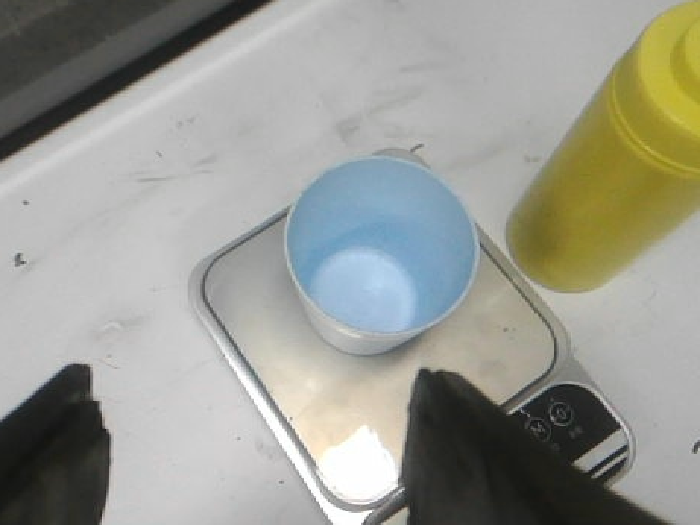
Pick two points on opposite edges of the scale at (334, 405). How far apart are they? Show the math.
True size ≈ 14.3 cm
Opposite edges: (288, 454), (536, 296)
Size in pixels = √((536 − 288)² + (454 − 296)²) = 294 px
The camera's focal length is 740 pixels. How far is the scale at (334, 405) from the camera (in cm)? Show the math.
Distance from the camera = focal length × true size / size in pixels = 740 × 14.3 / 294 = 36.0 cm
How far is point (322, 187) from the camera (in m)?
0.300
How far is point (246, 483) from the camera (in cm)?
37.5
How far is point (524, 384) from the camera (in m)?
0.351
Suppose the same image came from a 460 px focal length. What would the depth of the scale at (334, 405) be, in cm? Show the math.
Distance from the camera = focal length × true size / size in pixels = 460 × 14.3 / 294 = 22.4 cm
